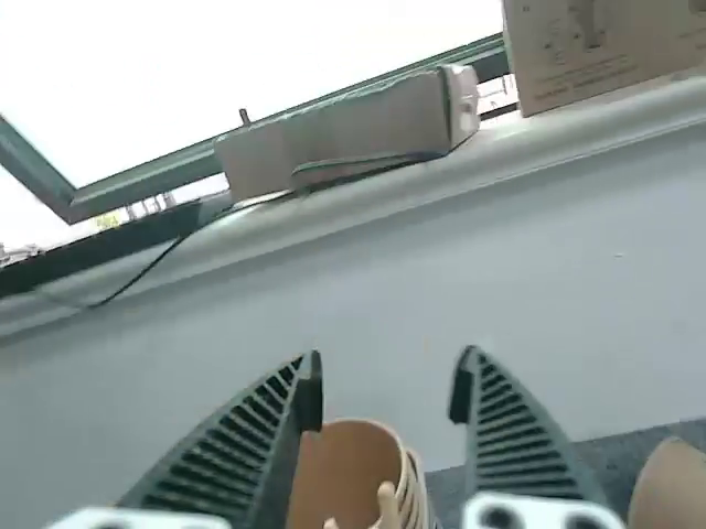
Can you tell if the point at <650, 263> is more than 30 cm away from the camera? Yes
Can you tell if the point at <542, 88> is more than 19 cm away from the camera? Yes
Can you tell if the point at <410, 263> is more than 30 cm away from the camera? Yes
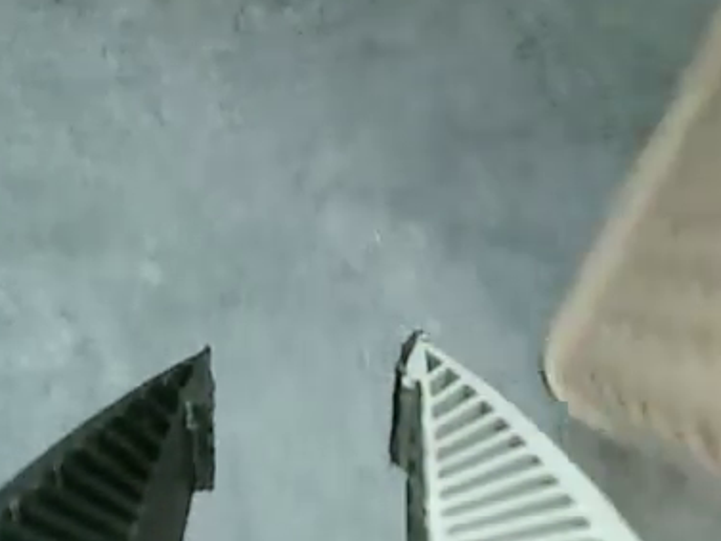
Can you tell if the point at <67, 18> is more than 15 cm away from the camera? Yes
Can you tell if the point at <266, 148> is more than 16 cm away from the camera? Yes
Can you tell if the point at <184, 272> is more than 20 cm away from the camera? Yes
